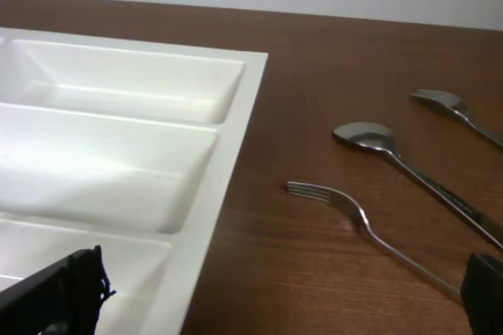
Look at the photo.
Question: Which way must you shift to be aligned with the fork located at (442,100): left or right?
Answer: Right.

Question: Are my fingertips within 50 centimetres of the spoon located at (365,135)? (yes/no)
Answer: Yes.

Question: How far in front of the end effector tip, along its axis, is the fork located at (442,100)?
Answer: 31.0 centimetres.

